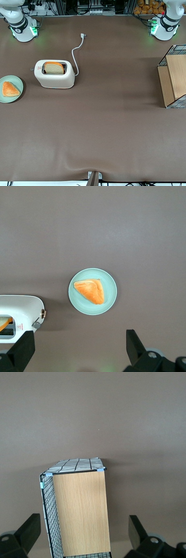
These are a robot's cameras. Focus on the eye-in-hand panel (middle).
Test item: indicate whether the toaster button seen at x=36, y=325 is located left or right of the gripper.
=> Left, no doubt.
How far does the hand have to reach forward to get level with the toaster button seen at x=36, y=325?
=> About 14.2 in along the axis.
